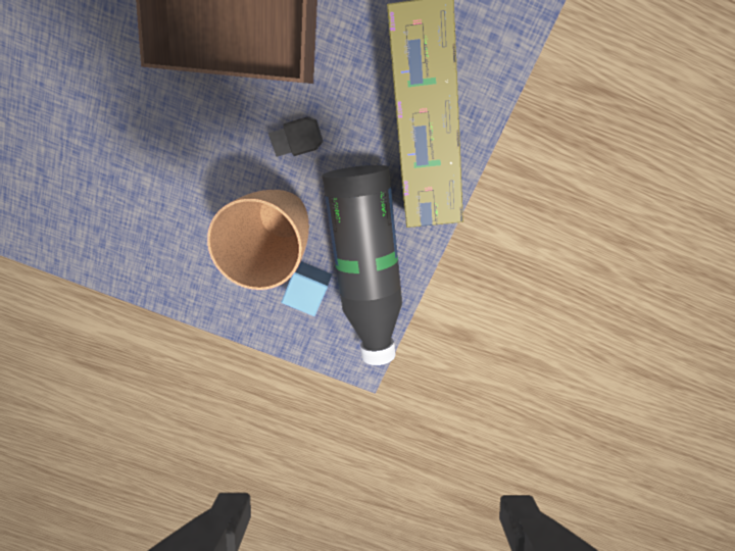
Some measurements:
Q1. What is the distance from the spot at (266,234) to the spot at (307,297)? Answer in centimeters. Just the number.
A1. 7

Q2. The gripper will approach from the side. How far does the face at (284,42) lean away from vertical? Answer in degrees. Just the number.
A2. 90

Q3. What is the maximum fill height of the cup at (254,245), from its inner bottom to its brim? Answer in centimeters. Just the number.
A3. 9

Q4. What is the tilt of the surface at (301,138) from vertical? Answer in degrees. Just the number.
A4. 90

